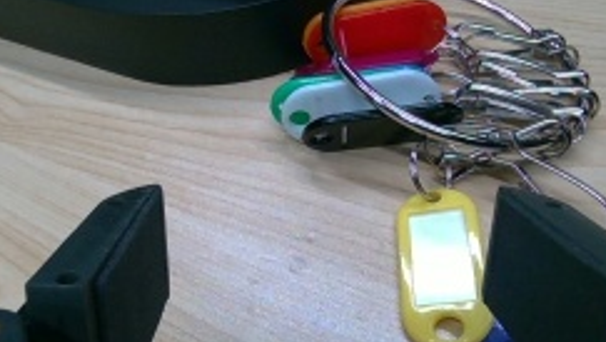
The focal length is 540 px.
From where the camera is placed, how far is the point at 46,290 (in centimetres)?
6.5

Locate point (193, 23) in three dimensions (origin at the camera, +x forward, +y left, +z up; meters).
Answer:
(0.184, 0.037, 0.049)

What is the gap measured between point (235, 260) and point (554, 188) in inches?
3.64

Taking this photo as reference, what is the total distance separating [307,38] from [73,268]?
0.141 metres

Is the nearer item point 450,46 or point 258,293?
point 258,293

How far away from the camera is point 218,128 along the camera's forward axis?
187 millimetres

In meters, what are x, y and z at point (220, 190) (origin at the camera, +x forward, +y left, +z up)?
(0.167, 0.026, -0.006)

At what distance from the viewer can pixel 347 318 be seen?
0.134 m

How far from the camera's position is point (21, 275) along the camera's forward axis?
15.2cm

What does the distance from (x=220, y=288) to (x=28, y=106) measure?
0.119 meters

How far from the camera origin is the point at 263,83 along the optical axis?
0.662 feet

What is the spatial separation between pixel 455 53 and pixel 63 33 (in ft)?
0.485

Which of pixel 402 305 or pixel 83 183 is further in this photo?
pixel 83 183

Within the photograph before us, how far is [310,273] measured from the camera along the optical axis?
0.144m

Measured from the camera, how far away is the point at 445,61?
0.604ft

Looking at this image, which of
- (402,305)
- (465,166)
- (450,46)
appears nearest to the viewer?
(402,305)

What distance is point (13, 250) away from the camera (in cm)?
15.9

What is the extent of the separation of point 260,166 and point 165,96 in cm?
5.4

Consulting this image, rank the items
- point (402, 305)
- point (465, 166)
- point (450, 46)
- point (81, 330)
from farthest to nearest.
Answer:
point (450, 46) → point (465, 166) → point (402, 305) → point (81, 330)

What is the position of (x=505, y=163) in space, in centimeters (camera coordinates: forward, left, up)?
(15.6, -5.7, 0.2)

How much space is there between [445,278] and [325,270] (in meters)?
0.031

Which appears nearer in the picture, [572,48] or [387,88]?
[387,88]

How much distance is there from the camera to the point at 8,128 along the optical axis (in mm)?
199
